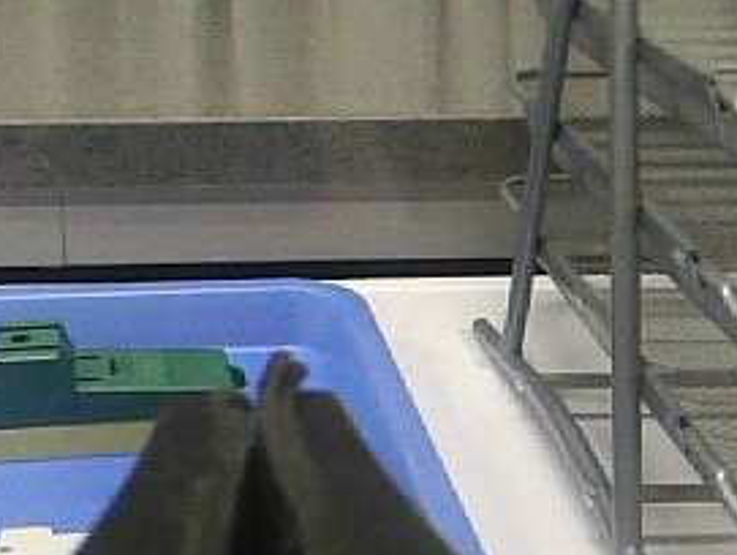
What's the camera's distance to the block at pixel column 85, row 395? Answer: 21.5 inches
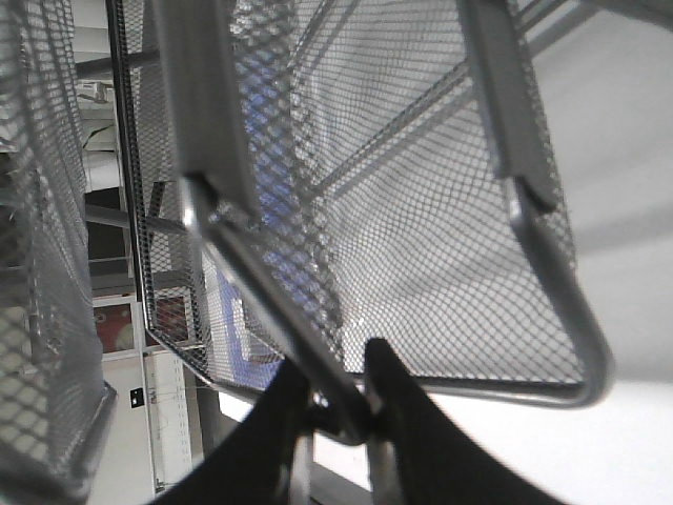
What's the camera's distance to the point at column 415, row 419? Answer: 3.2 inches
